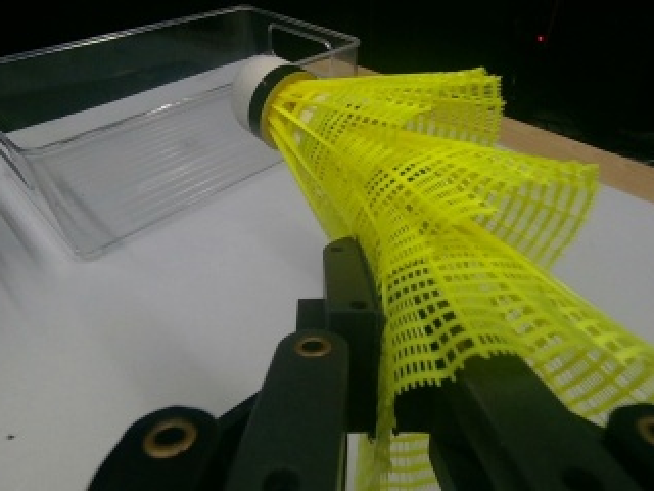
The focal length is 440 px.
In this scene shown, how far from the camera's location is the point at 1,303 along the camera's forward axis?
0.249 m

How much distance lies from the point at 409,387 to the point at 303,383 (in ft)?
0.061

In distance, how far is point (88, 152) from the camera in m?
0.242

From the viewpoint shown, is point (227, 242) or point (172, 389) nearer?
point (172, 389)

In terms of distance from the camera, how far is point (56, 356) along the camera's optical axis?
0.222 m

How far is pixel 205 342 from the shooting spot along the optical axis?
0.229 meters

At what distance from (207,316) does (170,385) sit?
0.143 feet

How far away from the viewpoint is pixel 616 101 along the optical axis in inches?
59.44

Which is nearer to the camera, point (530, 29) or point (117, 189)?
point (117, 189)

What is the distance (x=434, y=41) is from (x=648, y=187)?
4.029 ft

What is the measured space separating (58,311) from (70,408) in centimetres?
6.6

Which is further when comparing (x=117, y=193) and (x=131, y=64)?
(x=131, y=64)

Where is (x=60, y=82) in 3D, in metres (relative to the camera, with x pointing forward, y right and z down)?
(0.354, -0.214, -0.131)

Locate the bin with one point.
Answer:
[50,101]

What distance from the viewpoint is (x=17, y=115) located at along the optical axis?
0.345 metres

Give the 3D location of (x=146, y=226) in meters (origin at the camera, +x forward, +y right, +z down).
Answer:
(0.299, -0.122, -0.013)

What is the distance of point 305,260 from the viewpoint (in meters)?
0.277

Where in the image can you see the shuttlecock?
[428, 205]

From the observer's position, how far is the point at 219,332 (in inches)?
9.24
